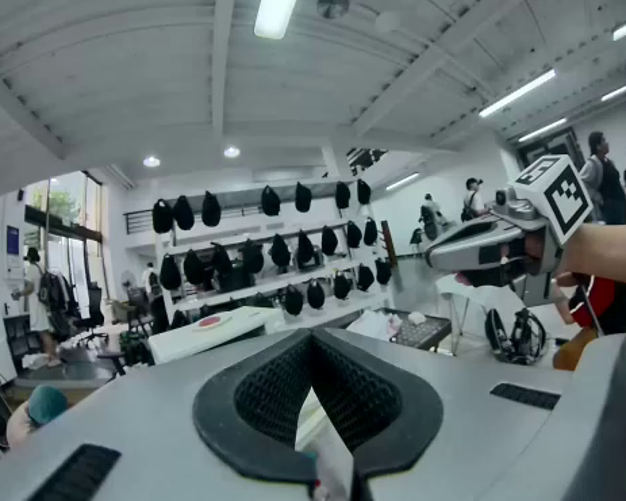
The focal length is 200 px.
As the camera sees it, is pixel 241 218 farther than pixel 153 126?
Yes

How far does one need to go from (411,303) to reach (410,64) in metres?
3.310

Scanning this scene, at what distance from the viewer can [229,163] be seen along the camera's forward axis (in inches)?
217.84

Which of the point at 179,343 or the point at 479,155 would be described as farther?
the point at 479,155

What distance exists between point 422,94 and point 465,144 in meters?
2.573

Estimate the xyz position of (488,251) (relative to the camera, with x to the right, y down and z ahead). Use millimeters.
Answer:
(186, 5, 181)

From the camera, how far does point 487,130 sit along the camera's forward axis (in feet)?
10.451

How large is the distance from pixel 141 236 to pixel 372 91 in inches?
304.20

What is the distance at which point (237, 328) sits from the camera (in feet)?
2.005

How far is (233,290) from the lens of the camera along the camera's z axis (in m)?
1.592

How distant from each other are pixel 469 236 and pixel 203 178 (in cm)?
706.1

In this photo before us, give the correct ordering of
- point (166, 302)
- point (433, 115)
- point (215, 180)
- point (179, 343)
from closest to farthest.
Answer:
point (179, 343) < point (166, 302) < point (433, 115) < point (215, 180)

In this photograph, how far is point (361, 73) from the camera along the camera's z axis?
169.5 centimetres

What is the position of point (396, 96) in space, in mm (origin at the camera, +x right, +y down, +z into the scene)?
(994, -1757, 1903)

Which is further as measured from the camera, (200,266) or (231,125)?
(231,125)

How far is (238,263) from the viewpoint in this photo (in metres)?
1.651

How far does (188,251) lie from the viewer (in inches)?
53.48

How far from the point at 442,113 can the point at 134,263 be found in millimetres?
9303

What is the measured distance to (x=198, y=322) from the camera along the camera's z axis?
2.155ft

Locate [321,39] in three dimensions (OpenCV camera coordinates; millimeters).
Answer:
(84, -1756, 1210)

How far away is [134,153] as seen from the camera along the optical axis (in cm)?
181.9

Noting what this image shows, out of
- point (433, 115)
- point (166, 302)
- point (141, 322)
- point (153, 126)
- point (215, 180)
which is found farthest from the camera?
point (215, 180)

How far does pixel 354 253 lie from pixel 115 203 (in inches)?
294.06
